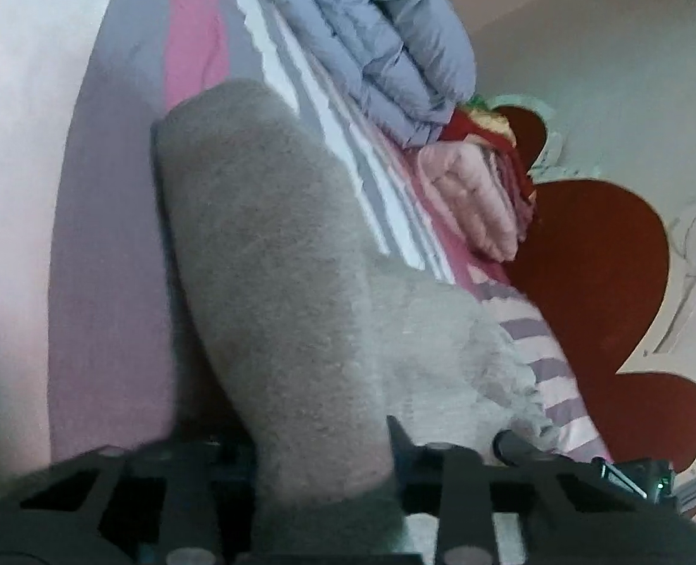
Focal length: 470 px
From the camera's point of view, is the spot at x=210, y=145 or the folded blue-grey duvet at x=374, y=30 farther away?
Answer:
The folded blue-grey duvet at x=374, y=30 is further away.
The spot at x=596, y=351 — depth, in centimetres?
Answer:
117.1 cm from the camera.
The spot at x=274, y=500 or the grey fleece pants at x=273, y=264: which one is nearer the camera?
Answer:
Closer: the spot at x=274, y=500
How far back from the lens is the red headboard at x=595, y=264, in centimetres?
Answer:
124.6 cm, roughly.
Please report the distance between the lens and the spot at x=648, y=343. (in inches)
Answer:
Estimated at 43.8 in.
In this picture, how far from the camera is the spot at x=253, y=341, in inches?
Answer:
That's 4.5 in.
